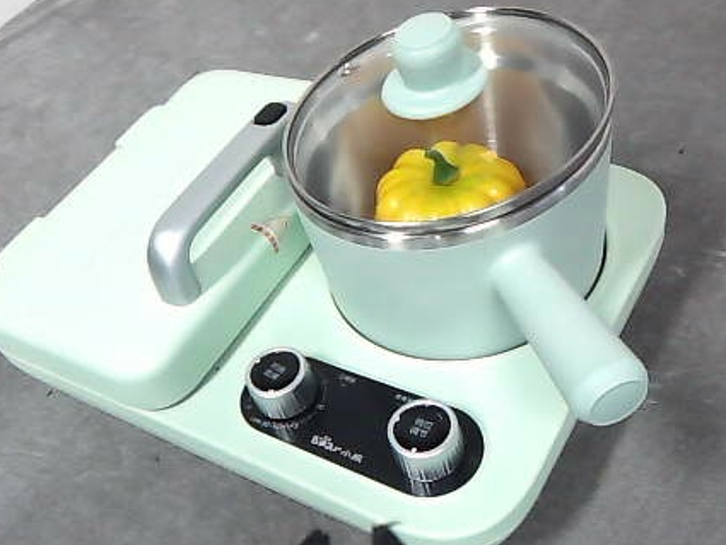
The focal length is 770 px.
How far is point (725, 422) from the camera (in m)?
0.394
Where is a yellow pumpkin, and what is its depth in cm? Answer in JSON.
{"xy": [451, 185], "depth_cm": 39.2}
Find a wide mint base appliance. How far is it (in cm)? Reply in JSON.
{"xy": [351, 458], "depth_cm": 36.8}
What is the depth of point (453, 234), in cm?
32.1
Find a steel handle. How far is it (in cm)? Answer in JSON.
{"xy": [195, 221], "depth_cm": 40.2}
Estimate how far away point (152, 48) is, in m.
0.794
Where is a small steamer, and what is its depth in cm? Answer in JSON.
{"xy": [448, 279], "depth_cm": 34.0}
